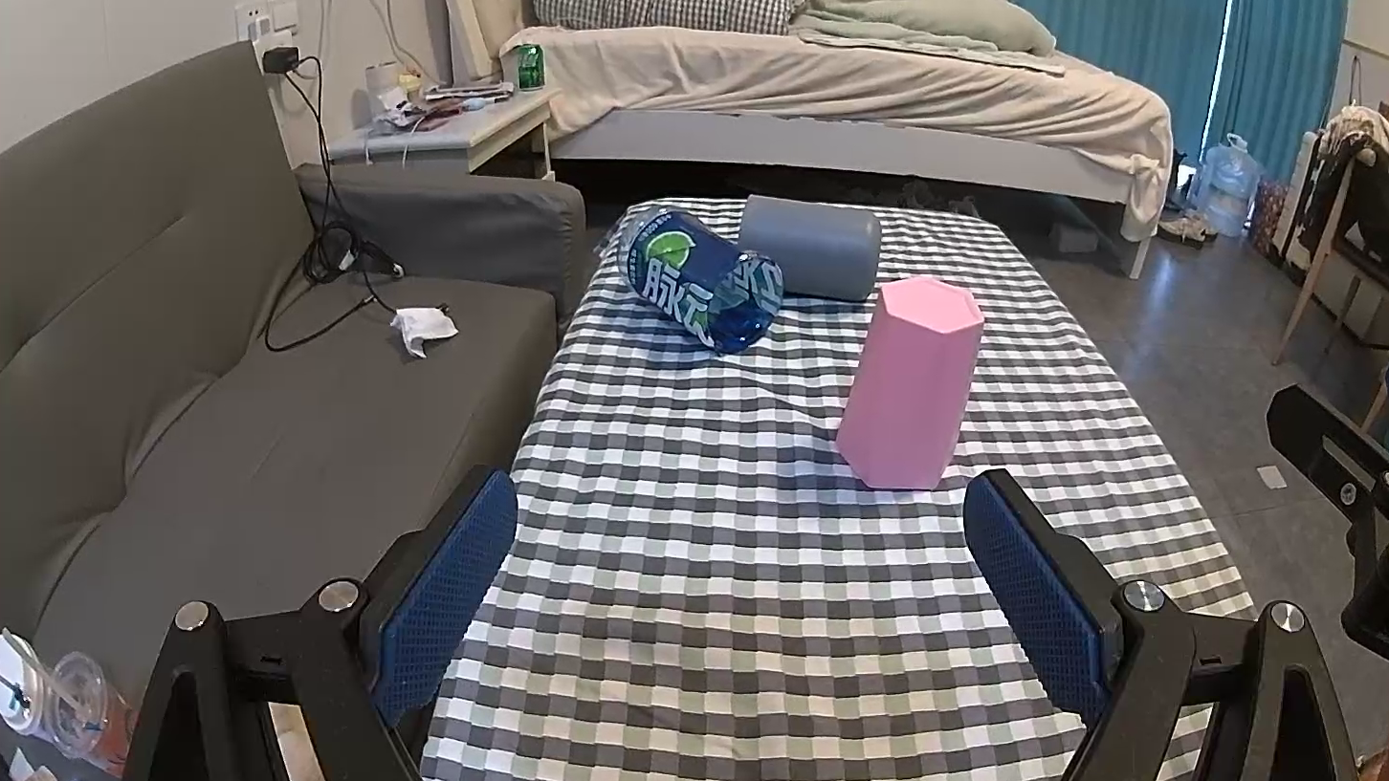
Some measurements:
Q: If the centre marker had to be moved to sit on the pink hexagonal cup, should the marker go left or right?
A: Right
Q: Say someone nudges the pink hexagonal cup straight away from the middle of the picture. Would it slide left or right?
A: Right
